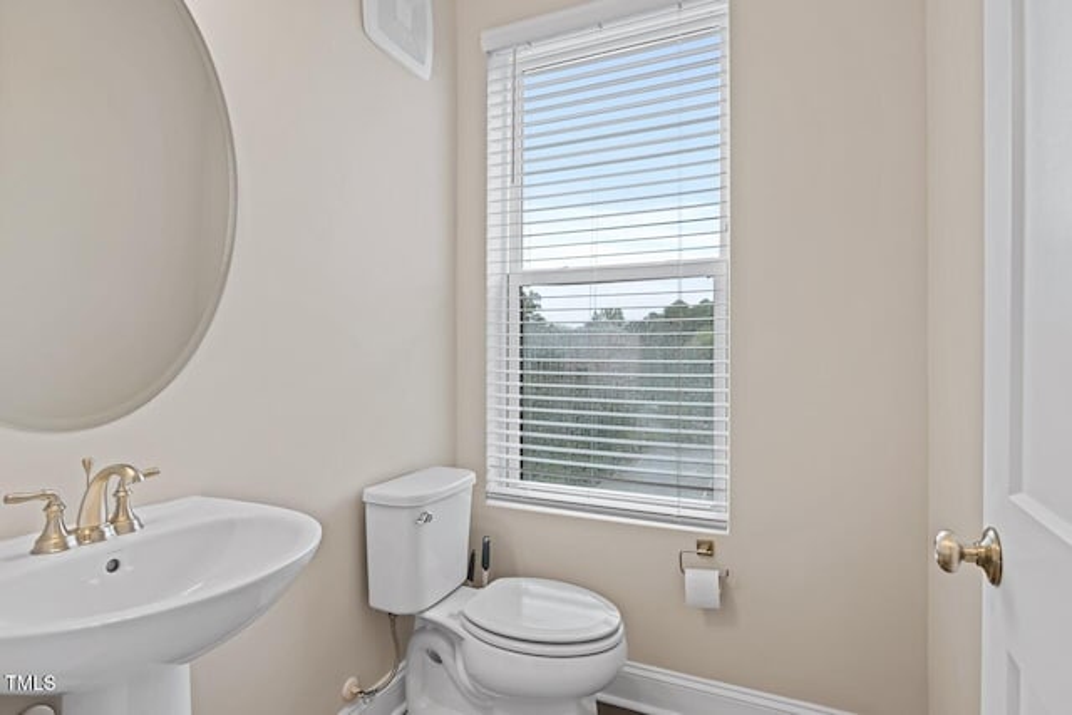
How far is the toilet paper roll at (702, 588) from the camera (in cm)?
171.0
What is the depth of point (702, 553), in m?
1.77
